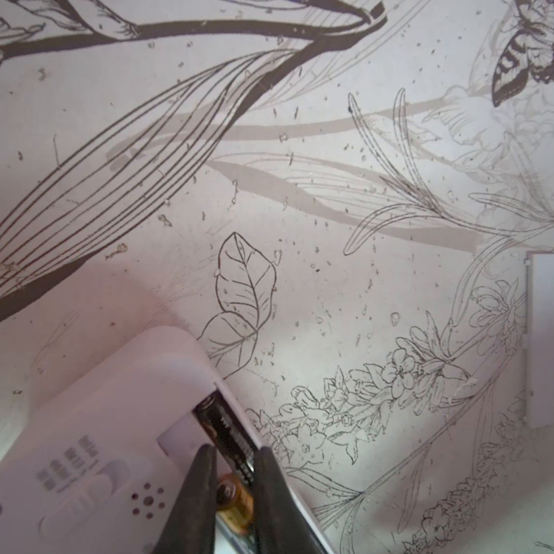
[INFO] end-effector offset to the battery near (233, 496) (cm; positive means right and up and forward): (-0.2, -0.9, -0.3)
